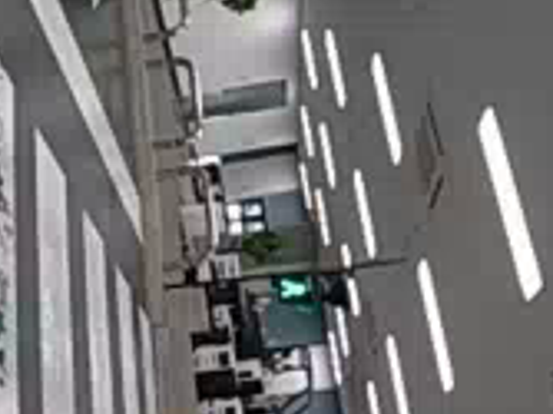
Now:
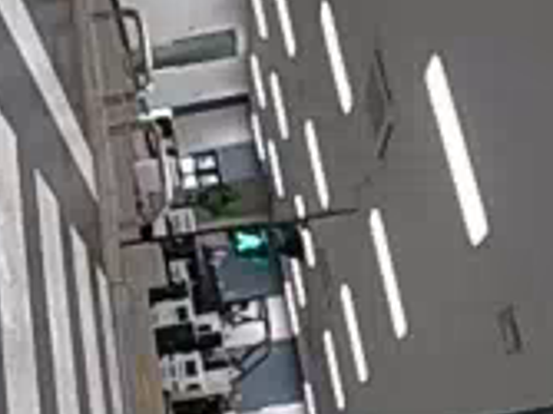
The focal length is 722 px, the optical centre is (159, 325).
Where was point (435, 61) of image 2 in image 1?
[488, 114]
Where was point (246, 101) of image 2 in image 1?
[295, 150]
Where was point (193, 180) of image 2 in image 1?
[239, 226]
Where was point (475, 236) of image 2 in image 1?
[528, 290]
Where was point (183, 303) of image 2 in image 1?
[225, 348]
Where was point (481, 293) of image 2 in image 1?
[534, 349]
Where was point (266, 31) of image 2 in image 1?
[317, 82]
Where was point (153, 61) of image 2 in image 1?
[204, 109]
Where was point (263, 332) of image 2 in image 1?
[305, 381]
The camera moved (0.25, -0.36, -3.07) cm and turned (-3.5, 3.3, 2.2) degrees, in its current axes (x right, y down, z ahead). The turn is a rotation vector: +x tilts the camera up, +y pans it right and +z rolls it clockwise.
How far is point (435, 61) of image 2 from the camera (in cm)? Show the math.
Match in image 1: (488, 114)
Lens distortion: small
Without the rotation = (488, 114) rotated by (3.5, -3.3, -2.2) degrees = (436, 59)
Disparity in y = 59 - 61 = -2 px, too small to triangulate
Depth by eye ≈ 428.5 cm
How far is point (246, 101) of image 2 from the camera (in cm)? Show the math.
Match in image 1: (295, 150)
Lens distortion: small
Without the rotation = (295, 150) rotated by (3.5, -3.3, -2.2) degrees = (247, 100)
Disparity in x = 247 - 246 = 1 px, too small to triangulate
Depth by eye ≈ 690.2 cm
